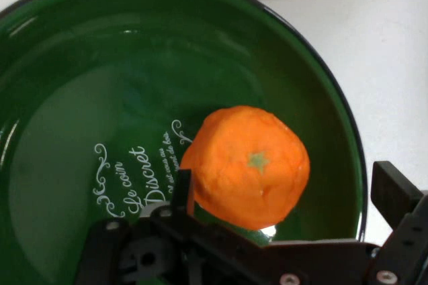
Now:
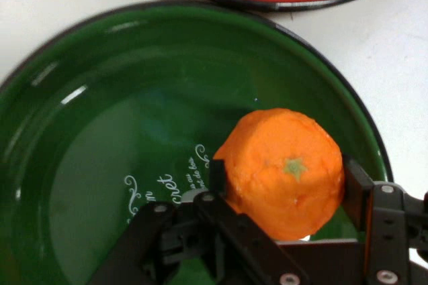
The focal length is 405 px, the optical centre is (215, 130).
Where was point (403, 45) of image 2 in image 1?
[381, 30]
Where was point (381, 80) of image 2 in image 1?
[359, 63]
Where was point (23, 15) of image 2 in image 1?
out of view
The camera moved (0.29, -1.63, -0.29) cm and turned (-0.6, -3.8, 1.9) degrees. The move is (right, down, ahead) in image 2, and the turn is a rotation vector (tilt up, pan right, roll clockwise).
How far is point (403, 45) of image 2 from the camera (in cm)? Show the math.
Match in image 1: (381, 30)
Lens distortion: small
Corrected for the turn = (381, 30) rotated by (0.6, 3.8, -1.9) degrees = (410, 16)
Shift in y = 16 - 45 = -29 px
Pixels from centre = 16 - 130 = -114 px
Depth = (focal length · move down - pixels from centre · move ahead) / shift = (405 · (-1.63) - (-114) · (-0.29)) / (-29) = (-660.15 - 33.06) / (-29) = -693.21 / (-29) = 23.9 cm
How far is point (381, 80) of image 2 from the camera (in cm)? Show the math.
Match in image 1: (359, 63)
Lens distortion: small
Corrected for the turn = (359, 63) rotated by (0.6, 3.8, -1.9) degrees = (388, 51)
Shift in y = 51 - 80 = -29 px
Pixels from centre = 51 - 130 = -79 px
Depth = (focal length · move down - pixels from centre · move ahead) / shift = (405 · (-1.63) - (-79) · (-0.29)) / (-29) = (-660.15 - 22.91) / (-29) = -683.06 / (-29) = 23.6 cm
